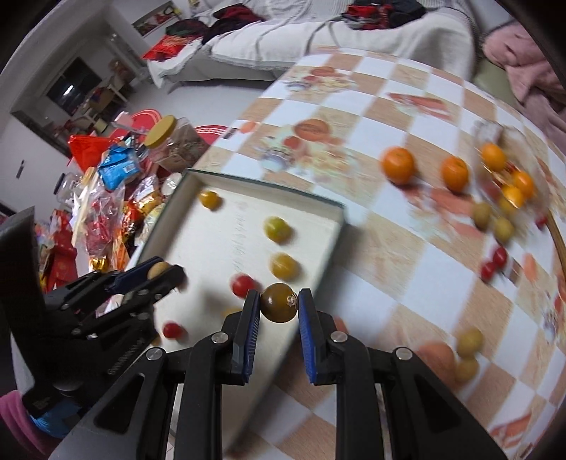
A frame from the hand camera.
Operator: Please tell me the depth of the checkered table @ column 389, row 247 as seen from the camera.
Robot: About 18.2 cm.
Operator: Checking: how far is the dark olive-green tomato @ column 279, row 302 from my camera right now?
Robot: About 11.4 cm.
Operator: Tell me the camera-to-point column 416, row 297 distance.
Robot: About 15.9 cm.
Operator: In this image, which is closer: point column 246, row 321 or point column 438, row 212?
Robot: Point column 246, row 321.
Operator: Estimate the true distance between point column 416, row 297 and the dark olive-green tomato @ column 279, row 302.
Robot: About 13.0 cm.
